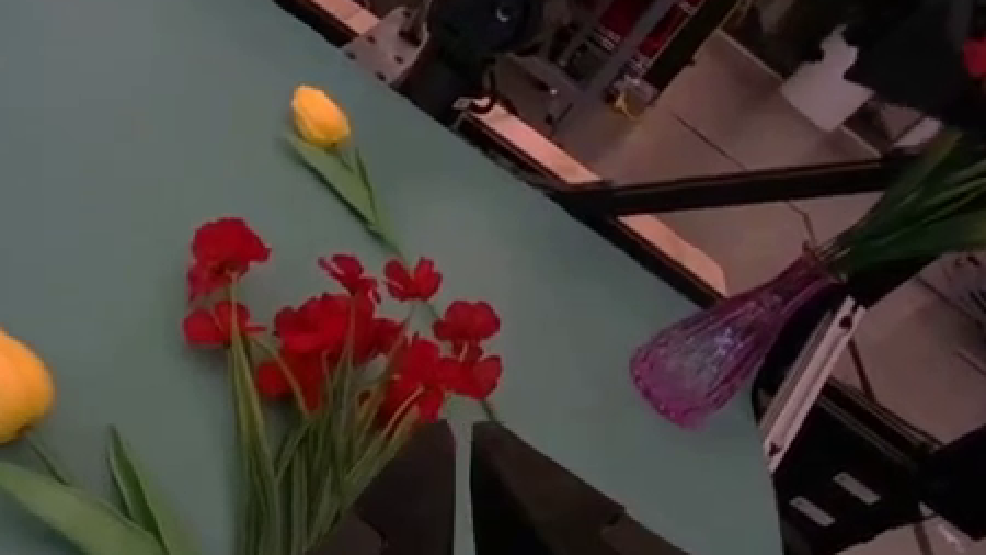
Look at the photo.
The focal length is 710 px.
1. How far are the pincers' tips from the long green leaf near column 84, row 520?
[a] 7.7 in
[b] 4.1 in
[a] 7.7 in
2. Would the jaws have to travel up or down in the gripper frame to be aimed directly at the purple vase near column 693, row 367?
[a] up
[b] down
[b] down
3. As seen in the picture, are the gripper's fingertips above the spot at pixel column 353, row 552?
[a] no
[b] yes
[b] yes
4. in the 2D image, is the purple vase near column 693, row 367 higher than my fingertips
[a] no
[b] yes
[b] yes
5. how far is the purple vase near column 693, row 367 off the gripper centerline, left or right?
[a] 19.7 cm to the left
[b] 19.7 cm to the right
[b] 19.7 cm to the right
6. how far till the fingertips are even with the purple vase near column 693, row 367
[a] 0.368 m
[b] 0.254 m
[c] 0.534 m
[a] 0.368 m
